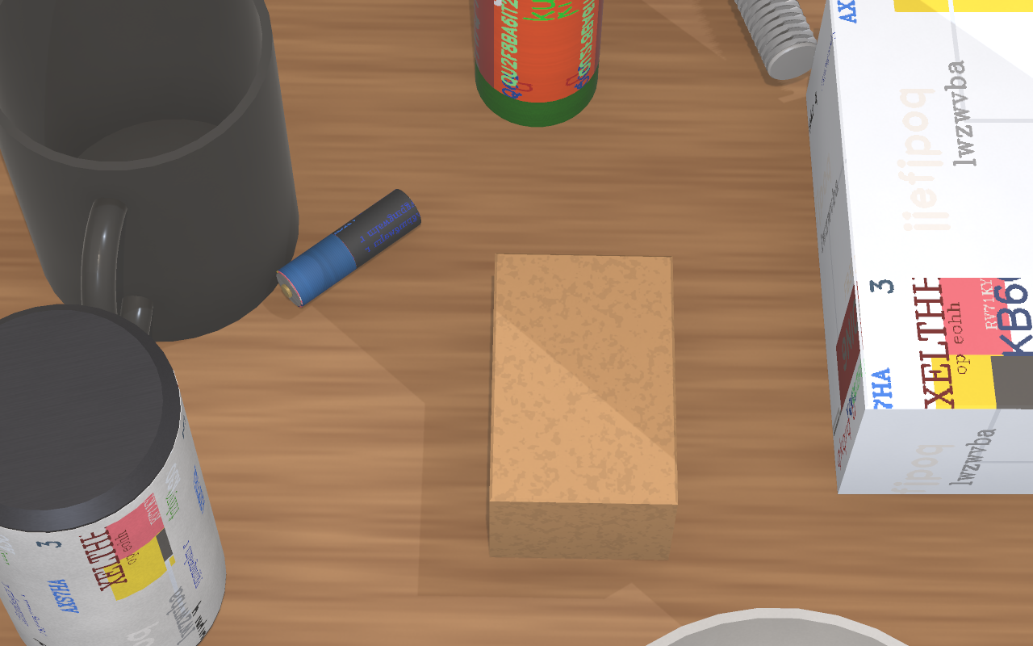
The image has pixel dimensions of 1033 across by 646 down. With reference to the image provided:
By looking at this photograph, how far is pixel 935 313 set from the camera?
0.665m

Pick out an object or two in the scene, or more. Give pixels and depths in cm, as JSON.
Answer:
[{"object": "box", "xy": [583, 407], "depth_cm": 66.9}, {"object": "battery", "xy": [348, 248], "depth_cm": 73.0}]

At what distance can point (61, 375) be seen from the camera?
58.5 cm

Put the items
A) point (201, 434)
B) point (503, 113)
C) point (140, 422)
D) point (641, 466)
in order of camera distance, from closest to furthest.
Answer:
point (140, 422), point (641, 466), point (201, 434), point (503, 113)

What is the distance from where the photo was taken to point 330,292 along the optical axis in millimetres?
737

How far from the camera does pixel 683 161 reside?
2.504ft

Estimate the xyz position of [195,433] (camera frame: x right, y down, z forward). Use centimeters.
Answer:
(-10.2, 3.5, 71.2)

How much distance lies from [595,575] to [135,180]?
0.184 metres

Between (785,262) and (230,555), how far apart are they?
0.207m

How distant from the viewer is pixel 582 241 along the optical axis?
747 millimetres

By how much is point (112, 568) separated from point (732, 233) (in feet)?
0.835

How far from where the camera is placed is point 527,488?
2.154 ft

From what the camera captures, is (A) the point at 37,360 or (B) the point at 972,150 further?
(B) the point at 972,150

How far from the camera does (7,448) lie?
57.4cm

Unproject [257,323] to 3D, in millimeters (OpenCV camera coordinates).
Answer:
(-84, 0, 731)

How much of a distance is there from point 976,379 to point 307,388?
0.212 metres

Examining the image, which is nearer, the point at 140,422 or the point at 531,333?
the point at 140,422

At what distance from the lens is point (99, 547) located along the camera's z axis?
0.582m
